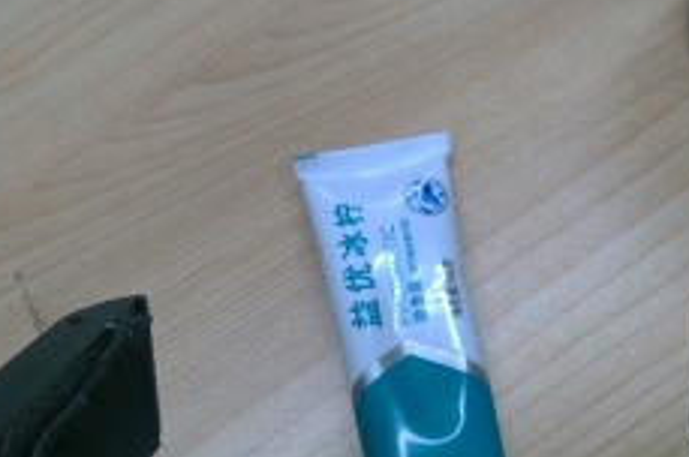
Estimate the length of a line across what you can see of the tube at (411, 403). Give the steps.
Real size ≈ 3.4 cm
Opposite edges: (356, 414), (489, 389)
Apparent size = √((489 - 356)² + (414 - 389)²) = 135 px
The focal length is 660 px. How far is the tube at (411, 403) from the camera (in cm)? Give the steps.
Distance = focal length · real size / apparent size = 660 · 3.4 / 135 = 16.6 cm
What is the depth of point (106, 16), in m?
0.234
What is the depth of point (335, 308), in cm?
17.4
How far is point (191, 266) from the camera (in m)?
0.201
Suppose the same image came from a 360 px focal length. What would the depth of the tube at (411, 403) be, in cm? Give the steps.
Distance = focal length · real size / apparent size = 360 · 3.4 / 135 = 9.1 cm
